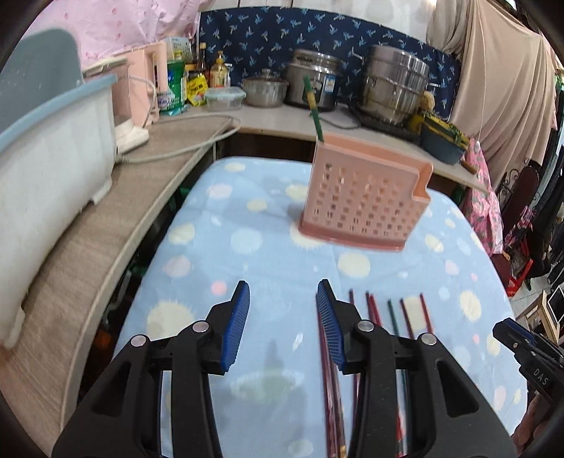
### Work out which of pixel [362, 226] and pixel [372, 159] is closer to the camera.
pixel [372, 159]

### How far is the pink holder at [363, 207] from me, looking through this camera?
11.0 inches

### Pick the nearer of the counter at [267, 260] and pixel [250, 135].
the counter at [267, 260]

